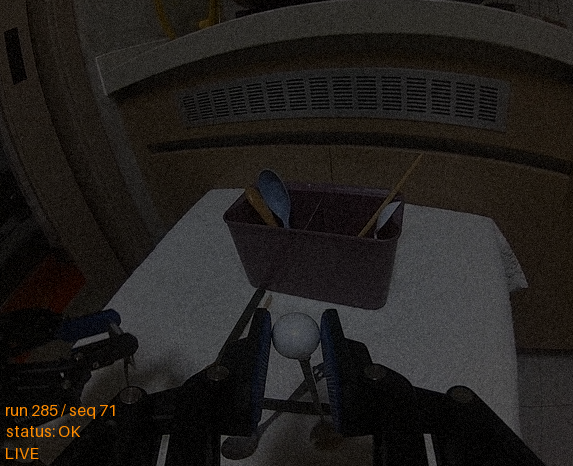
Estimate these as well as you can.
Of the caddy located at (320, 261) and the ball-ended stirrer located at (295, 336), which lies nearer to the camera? The ball-ended stirrer.
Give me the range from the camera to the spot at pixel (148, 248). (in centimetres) Around 73.4 centimetres.
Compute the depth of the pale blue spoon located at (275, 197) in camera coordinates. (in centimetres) Around 35.2 centimetres.
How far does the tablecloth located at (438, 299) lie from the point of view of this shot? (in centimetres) Around 30.1 centimetres.
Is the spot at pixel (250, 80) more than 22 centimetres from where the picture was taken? Yes.
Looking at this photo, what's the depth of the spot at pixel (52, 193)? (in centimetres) Around 51.6 centimetres.
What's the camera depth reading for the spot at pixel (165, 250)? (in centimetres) Around 46.2 centimetres.
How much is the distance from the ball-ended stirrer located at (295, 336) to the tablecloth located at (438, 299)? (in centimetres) Around 26.2 centimetres.
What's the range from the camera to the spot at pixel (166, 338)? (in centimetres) Around 32.0 centimetres.
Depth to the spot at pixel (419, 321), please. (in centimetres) Around 28.4 centimetres.
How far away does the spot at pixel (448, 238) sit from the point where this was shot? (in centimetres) Around 37.8 centimetres.
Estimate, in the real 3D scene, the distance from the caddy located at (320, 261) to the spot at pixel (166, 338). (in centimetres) Around 21.2 centimetres.
